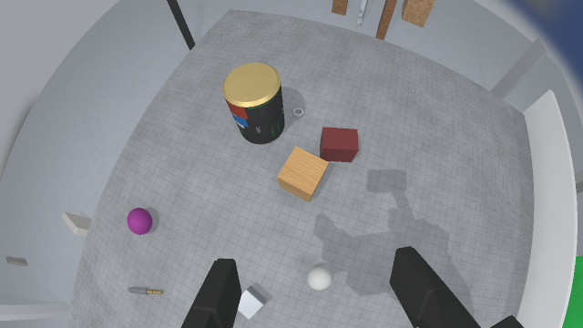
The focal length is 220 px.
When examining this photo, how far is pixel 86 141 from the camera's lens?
1456 millimetres

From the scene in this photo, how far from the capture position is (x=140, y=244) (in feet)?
0.97

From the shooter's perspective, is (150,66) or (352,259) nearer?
(352,259)

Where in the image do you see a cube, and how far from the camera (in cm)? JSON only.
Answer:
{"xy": [302, 173], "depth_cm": 28.1}

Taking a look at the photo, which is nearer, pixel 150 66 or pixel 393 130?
pixel 393 130

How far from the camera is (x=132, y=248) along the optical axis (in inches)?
11.51

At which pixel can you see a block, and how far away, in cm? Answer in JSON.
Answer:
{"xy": [250, 302], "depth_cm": 24.2}

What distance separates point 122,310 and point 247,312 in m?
0.24

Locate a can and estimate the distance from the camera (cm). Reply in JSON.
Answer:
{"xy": [256, 101], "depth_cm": 24.9}

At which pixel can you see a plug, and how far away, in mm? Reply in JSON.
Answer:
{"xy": [143, 291], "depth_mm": 258}

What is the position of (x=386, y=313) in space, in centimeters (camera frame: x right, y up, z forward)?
(13.7, -21.6, 25.4)

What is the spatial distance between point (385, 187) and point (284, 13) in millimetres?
2204

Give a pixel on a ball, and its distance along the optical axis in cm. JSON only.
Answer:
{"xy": [319, 278], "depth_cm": 25.0}

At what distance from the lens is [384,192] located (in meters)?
0.32

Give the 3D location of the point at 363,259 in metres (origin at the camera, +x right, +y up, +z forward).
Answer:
(0.100, -0.133, 0.285)

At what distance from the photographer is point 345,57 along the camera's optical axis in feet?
1.36

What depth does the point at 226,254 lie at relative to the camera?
0.959 ft

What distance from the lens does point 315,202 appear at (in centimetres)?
31.6

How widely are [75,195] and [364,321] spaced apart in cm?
220.8

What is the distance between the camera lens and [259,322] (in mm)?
256

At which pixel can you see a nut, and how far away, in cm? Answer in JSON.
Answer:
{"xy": [298, 110], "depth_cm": 36.6}

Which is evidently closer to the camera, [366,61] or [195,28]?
[366,61]

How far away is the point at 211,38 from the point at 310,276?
1.722 ft
